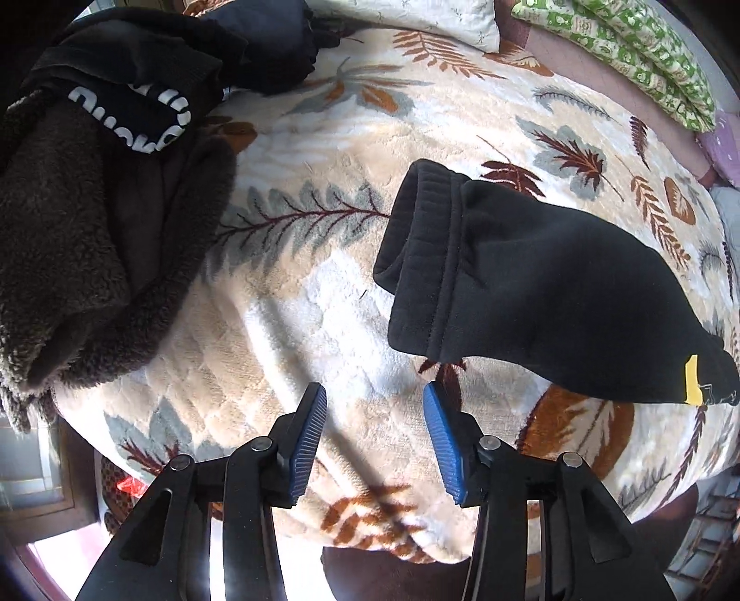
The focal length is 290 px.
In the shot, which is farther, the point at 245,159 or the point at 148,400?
the point at 245,159

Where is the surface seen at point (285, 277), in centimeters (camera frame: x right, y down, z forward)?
(-5.5, -2.4, 16.7)

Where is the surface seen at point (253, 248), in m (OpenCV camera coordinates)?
(-0.079, -0.044, 0.171)

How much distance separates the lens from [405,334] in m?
0.13

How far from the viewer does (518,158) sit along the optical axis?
8.46 inches

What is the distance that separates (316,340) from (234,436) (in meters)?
0.08

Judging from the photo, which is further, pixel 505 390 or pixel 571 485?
pixel 505 390

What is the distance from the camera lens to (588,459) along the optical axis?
0.492 ft

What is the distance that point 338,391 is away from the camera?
0.15 meters

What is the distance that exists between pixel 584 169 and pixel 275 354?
1.183 ft

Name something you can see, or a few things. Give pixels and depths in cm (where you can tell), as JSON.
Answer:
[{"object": "brown fleece garment", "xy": [83, 259]}, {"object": "leaf-print blanket", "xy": [324, 259], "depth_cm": 17.1}]

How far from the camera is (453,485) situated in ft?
0.23

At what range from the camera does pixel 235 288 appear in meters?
0.16

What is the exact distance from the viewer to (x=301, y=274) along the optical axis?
168mm

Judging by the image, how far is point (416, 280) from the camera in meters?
0.13

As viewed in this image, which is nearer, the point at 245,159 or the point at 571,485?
the point at 571,485

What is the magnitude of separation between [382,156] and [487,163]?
3.58 inches

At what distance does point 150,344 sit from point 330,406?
12.8cm
